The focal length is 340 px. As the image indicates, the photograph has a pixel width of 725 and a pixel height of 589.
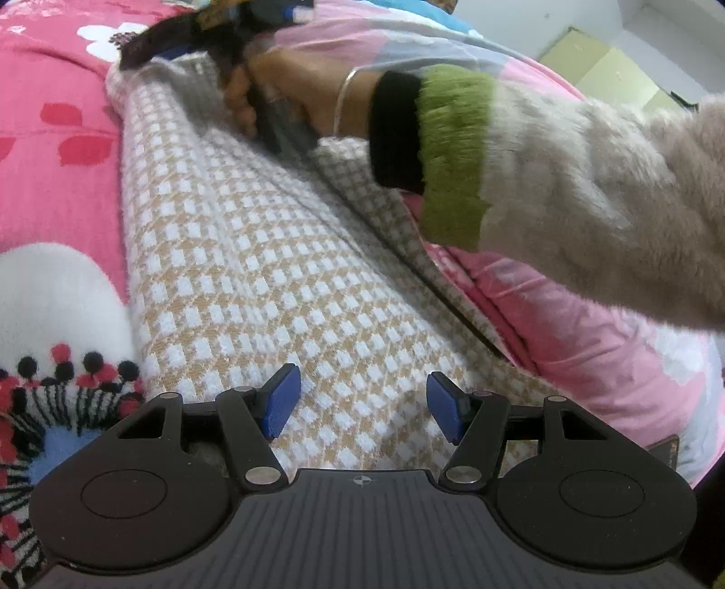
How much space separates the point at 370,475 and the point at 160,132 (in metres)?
0.219

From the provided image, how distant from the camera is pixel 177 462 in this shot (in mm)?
58

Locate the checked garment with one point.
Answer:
(254, 271)

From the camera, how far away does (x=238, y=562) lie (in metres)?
0.037

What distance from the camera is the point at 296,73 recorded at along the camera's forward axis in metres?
0.195

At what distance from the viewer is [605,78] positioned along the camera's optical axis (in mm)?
1117

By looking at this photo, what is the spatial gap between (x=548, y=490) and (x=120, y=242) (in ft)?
0.744

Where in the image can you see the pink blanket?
(54, 190)

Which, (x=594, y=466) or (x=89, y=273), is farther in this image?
(x=89, y=273)

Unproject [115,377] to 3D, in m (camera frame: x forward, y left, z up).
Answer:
(0.118, 0.112, -0.037)

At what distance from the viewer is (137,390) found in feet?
0.397

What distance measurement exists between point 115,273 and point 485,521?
0.641 feet

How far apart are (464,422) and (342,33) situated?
44.8 cm

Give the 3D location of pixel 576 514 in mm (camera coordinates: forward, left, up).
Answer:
(43, -39, -40)

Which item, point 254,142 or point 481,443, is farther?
point 254,142

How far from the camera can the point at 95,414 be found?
10.2cm

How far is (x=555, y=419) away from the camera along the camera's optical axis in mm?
78

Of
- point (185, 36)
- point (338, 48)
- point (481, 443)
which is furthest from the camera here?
point (338, 48)

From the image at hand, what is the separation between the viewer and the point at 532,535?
41 millimetres
